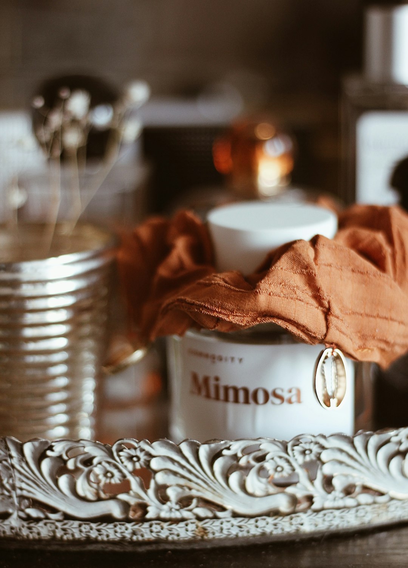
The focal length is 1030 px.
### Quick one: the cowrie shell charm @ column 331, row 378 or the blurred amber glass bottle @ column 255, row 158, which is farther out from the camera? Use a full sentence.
Comparing the blurred amber glass bottle @ column 255, row 158 with the cowrie shell charm @ column 331, row 378, the object at greater depth is the blurred amber glass bottle.

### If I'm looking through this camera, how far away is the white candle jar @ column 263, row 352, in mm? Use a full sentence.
The estimated depth of the white candle jar @ column 263, row 352 from the camera is 382 mm.

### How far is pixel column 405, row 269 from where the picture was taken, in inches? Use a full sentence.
In camera coordinates, pixel column 405, row 269 has a depth of 15.2 in.

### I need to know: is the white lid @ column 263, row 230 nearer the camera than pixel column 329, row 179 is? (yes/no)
Yes.

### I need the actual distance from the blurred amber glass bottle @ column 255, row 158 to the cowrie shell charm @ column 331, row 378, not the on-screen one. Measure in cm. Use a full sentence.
The distance from the blurred amber glass bottle @ column 255, row 158 to the cowrie shell charm @ column 331, row 378 is 23.7 cm.

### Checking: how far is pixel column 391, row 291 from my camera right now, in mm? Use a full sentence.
Measured from the camera, pixel column 391, row 291 is 373 mm away.

